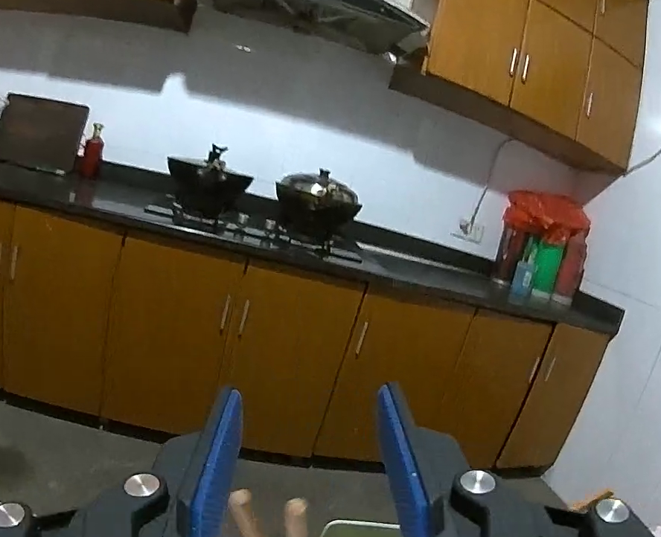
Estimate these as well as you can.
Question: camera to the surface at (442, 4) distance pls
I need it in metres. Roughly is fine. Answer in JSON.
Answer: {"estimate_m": 1.5}

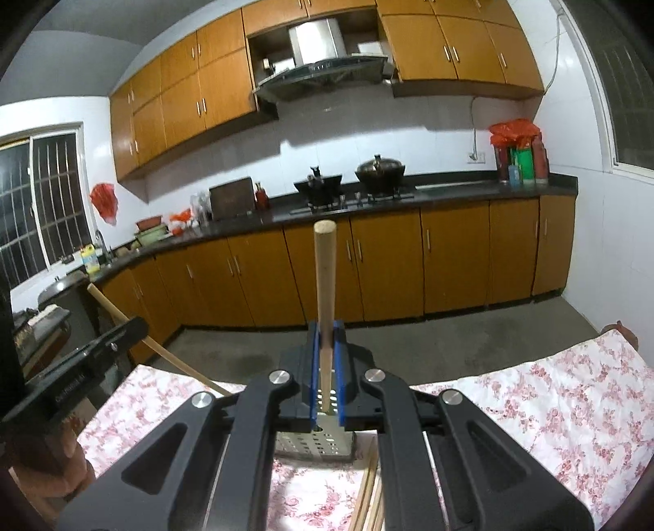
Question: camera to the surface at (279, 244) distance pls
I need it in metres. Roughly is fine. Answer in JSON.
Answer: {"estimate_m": 1.4}

